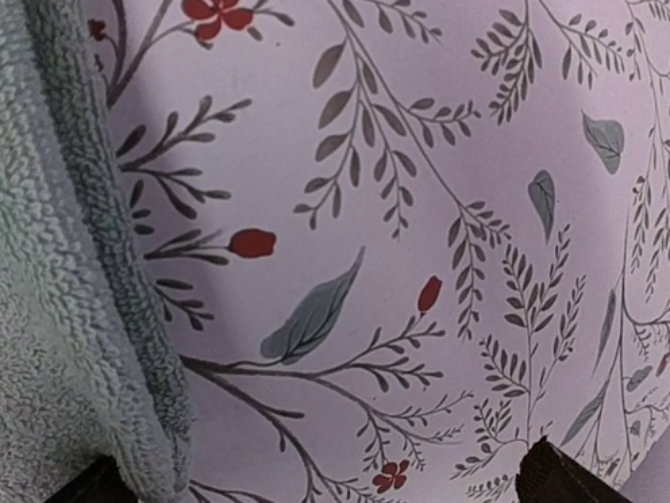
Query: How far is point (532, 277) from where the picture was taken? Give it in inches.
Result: Somewhere near 5.4in.
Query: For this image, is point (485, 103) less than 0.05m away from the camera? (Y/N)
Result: N
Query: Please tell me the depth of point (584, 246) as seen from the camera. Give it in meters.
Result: About 0.147m.
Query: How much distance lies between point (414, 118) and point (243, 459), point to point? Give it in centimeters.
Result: Estimated: 9.4cm.
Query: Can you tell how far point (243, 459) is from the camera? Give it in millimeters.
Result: The depth is 109mm.
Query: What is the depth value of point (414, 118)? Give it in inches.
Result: 4.0in or so.
